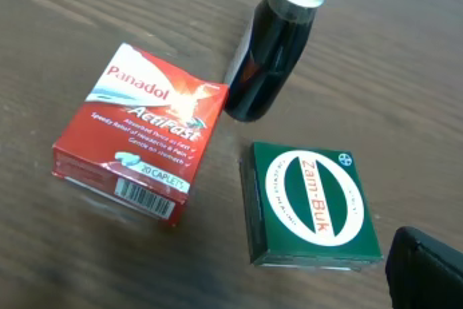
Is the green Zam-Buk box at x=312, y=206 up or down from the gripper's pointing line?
Down
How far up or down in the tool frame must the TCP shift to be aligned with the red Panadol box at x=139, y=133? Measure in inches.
1.8 inches down
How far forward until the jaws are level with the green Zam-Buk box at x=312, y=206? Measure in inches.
About 4.3 inches
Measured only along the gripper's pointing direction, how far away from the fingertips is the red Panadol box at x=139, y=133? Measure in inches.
About 5.0 inches
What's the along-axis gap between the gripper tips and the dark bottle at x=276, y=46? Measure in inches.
About 6.3 inches
